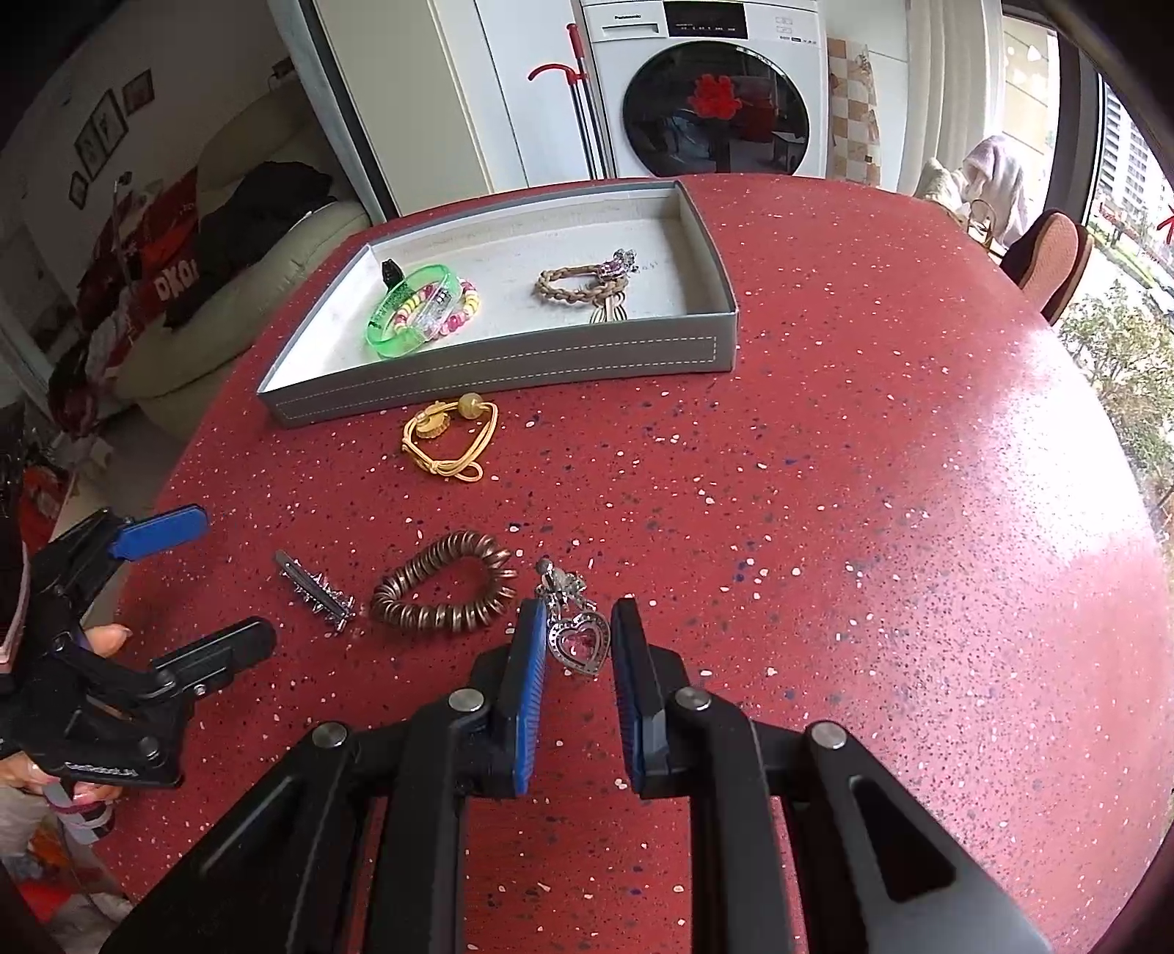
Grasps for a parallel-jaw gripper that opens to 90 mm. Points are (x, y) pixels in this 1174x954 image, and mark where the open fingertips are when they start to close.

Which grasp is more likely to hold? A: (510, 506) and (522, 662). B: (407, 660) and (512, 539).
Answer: B

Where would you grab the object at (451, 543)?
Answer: [[445, 531], [456, 663]]

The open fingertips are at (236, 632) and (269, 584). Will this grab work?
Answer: No

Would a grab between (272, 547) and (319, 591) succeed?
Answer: No

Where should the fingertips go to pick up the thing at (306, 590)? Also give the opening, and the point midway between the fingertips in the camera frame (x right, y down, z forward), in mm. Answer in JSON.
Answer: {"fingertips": [[291, 597], [318, 560]], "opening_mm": 25, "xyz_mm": [-135, 39, 193]}

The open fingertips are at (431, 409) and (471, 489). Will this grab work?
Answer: No

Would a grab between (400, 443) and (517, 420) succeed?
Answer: Yes

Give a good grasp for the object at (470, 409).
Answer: [[388, 433], [531, 451]]

